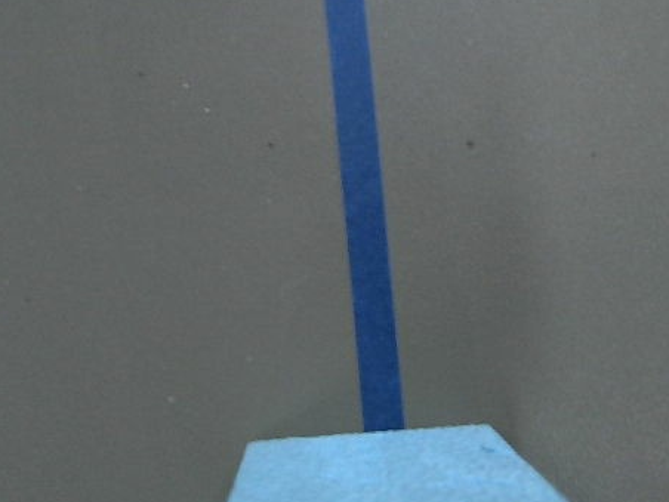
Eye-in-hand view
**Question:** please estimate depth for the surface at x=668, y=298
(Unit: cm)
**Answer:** 17.0 cm

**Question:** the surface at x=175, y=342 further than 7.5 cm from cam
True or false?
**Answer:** true

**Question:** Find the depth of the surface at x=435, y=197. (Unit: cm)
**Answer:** 16.8 cm

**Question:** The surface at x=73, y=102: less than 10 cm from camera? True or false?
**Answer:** false

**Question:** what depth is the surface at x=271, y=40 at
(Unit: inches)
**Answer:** 6.5 in

